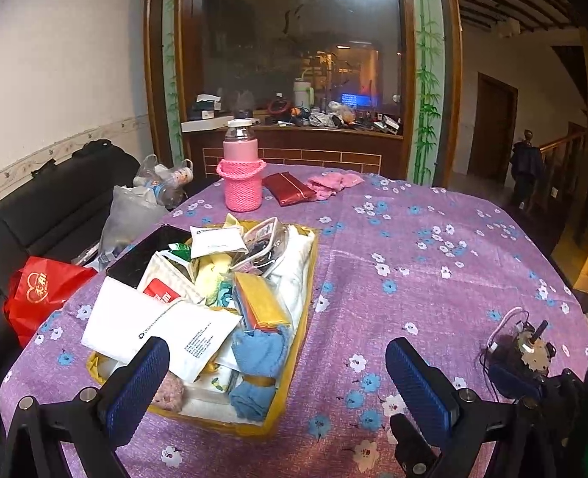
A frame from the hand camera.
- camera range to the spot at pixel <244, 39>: 116 centimetres
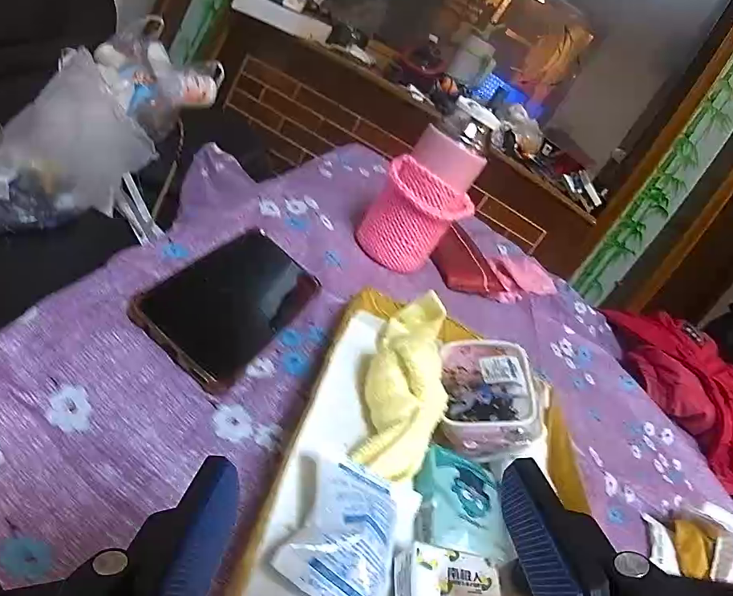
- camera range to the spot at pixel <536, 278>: 69 centimetres
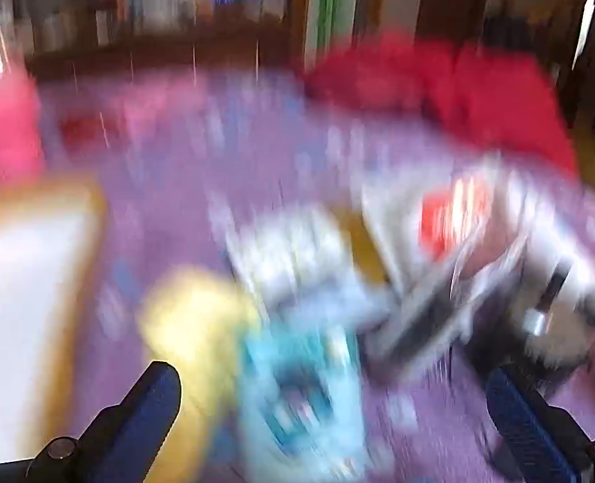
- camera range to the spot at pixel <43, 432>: 13 centimetres
